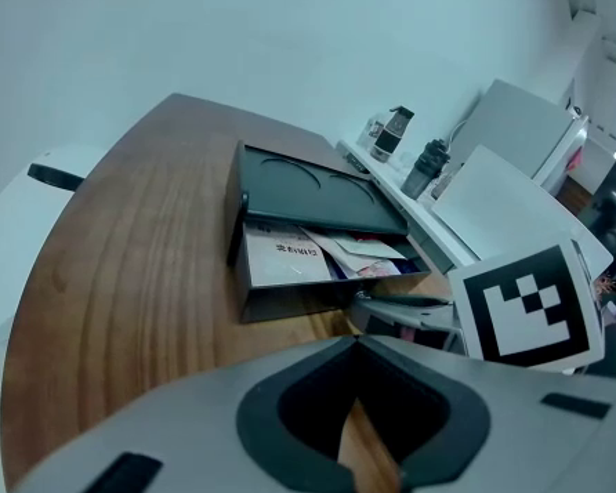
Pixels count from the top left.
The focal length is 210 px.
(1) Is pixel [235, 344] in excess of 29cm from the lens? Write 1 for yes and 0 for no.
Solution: 0
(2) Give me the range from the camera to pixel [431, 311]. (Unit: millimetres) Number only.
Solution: 131
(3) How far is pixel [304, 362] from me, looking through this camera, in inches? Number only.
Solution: 3.1
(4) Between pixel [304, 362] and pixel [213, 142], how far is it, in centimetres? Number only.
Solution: 46.9
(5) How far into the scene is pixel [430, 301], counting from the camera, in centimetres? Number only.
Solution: 16.4
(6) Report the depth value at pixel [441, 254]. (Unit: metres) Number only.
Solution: 0.482
